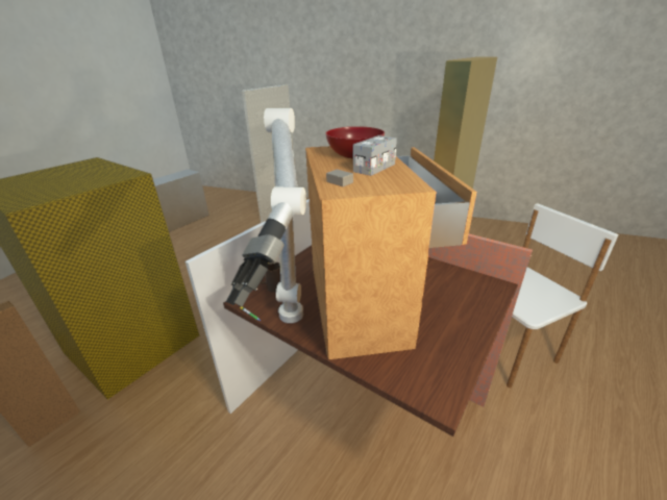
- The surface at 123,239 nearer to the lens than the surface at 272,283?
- no
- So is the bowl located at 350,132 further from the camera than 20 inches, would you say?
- yes
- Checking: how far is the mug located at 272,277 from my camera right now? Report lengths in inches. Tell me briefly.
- Estimated at 52.0 inches.
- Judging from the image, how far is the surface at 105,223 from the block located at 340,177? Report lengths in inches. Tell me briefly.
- About 52.0 inches, straight-line.
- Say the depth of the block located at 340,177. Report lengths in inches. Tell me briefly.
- Somewhere near 33.8 inches.
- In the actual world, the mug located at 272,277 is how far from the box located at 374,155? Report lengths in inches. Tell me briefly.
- Roughly 25.2 inches.
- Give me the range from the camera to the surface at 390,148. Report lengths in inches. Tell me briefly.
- It's roughly 38.2 inches from the lens.
